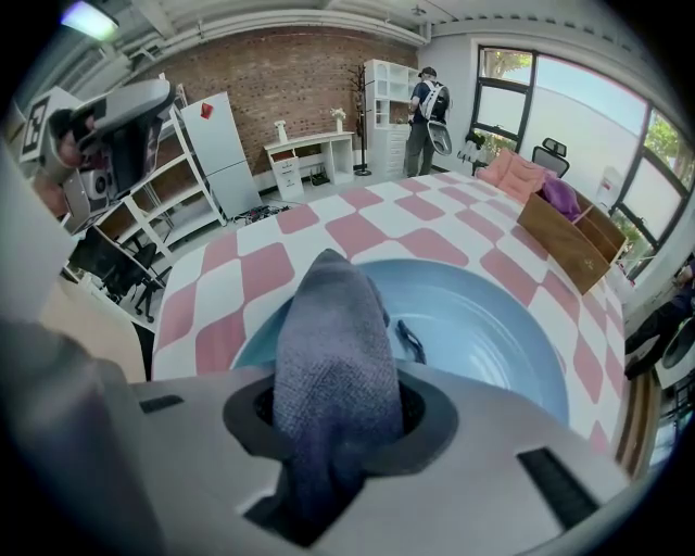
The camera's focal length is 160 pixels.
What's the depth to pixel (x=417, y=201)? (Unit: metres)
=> Pixel (x=417, y=201) sits about 0.280 m away.
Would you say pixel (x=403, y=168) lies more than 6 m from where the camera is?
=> No.
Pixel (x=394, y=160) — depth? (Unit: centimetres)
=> Around 239.0 cm.
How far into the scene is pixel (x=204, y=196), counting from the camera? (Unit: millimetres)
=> I'd estimate 1877 mm.
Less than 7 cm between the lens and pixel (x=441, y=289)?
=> No.
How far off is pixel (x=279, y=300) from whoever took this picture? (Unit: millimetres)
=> It's 163 mm away.
